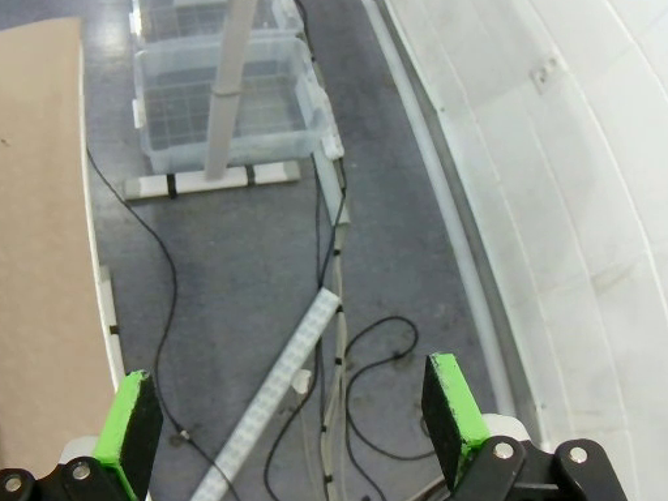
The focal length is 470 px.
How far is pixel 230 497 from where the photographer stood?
105.2 centimetres

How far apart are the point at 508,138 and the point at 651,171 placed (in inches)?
18.43

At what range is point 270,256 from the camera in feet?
4.239

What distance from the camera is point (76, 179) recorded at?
33.8 centimetres

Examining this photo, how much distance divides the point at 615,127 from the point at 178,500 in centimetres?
134.9

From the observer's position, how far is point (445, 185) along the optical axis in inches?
59.01

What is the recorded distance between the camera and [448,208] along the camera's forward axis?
1.482 meters

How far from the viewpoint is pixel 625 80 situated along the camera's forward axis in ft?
2.785

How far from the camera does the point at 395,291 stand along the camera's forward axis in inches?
53.40

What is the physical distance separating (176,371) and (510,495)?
115.3cm

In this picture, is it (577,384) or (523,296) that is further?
(523,296)

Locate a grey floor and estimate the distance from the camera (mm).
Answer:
(236,255), 1268 mm

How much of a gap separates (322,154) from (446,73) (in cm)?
49.0

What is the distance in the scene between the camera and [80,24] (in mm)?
382

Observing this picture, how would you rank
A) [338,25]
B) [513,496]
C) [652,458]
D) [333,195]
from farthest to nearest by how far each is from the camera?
[338,25] > [333,195] > [652,458] > [513,496]

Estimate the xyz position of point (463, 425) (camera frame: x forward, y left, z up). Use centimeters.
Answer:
(9.9, -2.9, -3.9)

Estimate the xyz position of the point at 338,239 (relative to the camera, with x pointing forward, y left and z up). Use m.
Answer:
(1.357, -0.013, 0.032)

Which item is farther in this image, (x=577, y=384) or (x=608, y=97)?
(x=577, y=384)
